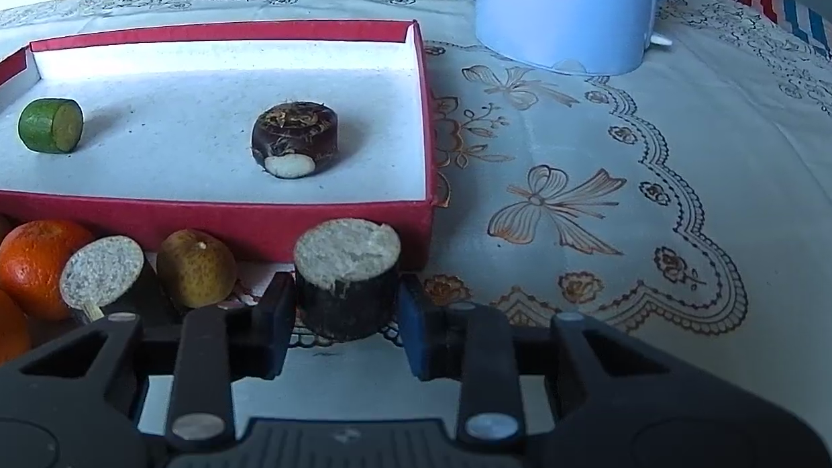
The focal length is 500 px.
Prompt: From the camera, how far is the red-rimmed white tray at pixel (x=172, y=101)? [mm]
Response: 314 millimeters or so.

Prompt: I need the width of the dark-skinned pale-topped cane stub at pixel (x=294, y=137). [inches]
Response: About 1.6 inches, judging by the image.

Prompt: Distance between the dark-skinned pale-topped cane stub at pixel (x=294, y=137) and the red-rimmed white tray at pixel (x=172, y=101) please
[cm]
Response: That's roughly 12.9 centimeters.

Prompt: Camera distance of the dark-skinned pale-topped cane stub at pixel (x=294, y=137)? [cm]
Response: 22.8 centimeters, roughly.

